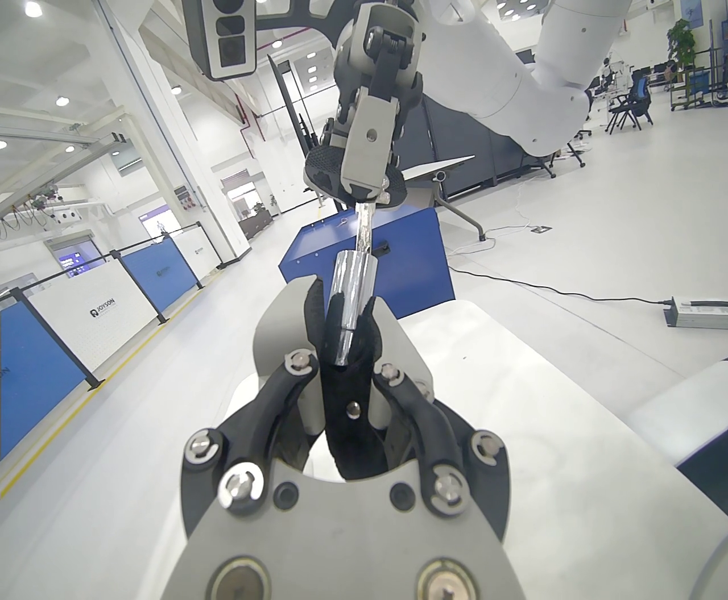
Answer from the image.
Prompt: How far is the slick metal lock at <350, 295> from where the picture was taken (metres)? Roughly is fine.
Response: 0.1m

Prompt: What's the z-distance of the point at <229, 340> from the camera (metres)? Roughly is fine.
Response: 2.5m

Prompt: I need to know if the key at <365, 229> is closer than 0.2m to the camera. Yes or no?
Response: yes

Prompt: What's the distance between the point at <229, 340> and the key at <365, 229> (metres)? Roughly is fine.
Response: 2.6m

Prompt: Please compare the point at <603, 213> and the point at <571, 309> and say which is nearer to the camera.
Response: the point at <571, 309>

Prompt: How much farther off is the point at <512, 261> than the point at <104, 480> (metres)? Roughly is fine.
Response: 0.6m

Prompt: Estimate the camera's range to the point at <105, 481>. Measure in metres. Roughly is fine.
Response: 1.4m

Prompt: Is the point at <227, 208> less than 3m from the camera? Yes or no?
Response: no

